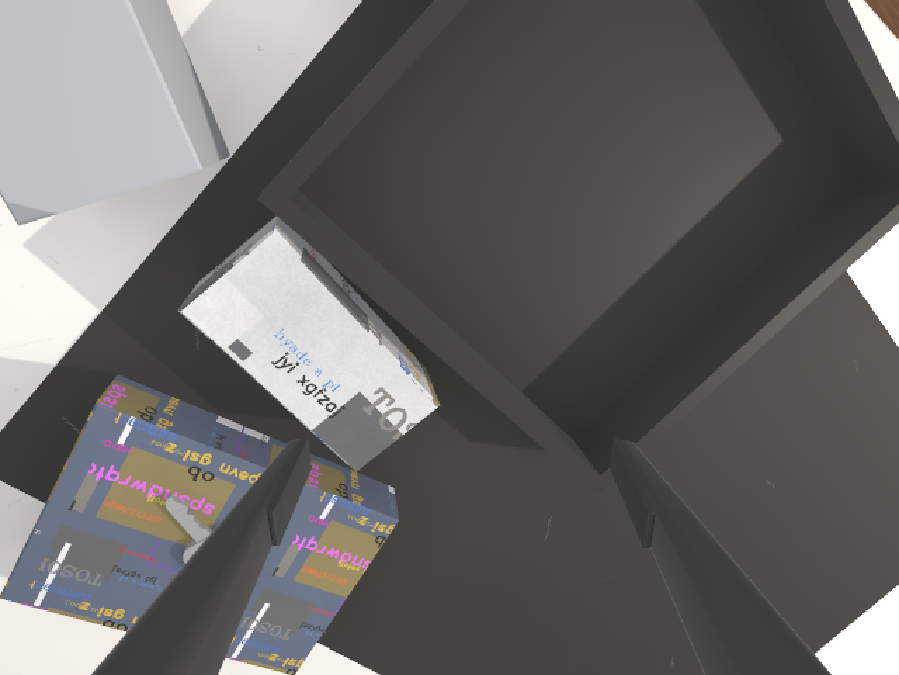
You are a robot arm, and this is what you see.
Q: Should the end effector go left or right so it's aligned with the box @ column 139, row 544?
[A] right
[B] left
A: B
Q: How much should the claw move across and up or down to aim at the tray @ column 603, row 197?
[A] right 5.3 cm, up 3.6 cm
[B] right 5.3 cm, down 3.6 cm
[C] left 5.3 cm, down 3.6 cm
[D] left 5.3 cm, up 3.6 cm
A: A
Q: Can you tell me the distance from the gripper's fingers to point column 725, row 528?
[A] 23.5 cm
[B] 97.2 cm
[C] 47.8 cm
[D] 11.6 cm
A: A
Q: Along the hand's own axes, what displacement gets it to the block @ column 96, row 104?
[A] left 8.7 cm, up 6.8 cm, forward 4.4 cm
[B] right 8.7 cm, up 6.8 cm, forward 4.4 cm
[C] right 8.7 cm, down 6.8 cm, forward 4.4 cm
[D] left 8.7 cm, down 6.8 cm, forward 4.4 cm
A: A
Q: need to line up on point column 867, row 72, how much each way
[A] right 13.2 cm, up 7.8 cm
[B] left 13.2 cm, up 7.8 cm
[C] right 13.2 cm, down 7.8 cm
[D] left 13.2 cm, down 7.8 cm
A: A
